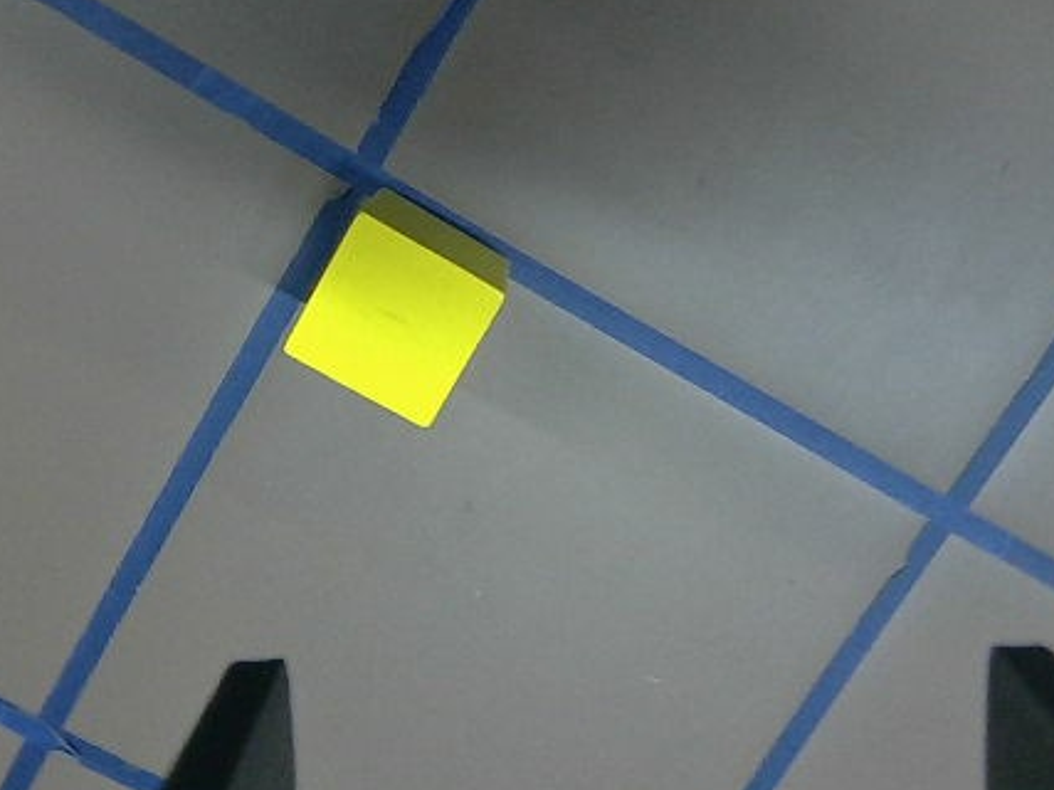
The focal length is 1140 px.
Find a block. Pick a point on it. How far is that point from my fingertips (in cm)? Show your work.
Where the fingertips would meet: pixel (631, 679), depth ≈ 16.0 cm
Block: pixel (406, 299), depth ≈ 33.4 cm
Forward = object depth - fingertip depth = 33.4 - 16.0 = 17.4 cm
Right of the fingertips ≈ -5.2 cm
Down from the fingertips ≈ -4.8 cm
Straight-line distance = √(forward² + right² + down²) = √(17.4² + (-5.2)² + (-4.8)²) = 18.8 cm
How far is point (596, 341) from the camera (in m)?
0.39
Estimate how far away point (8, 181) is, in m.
0.38
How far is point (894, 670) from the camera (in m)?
0.42
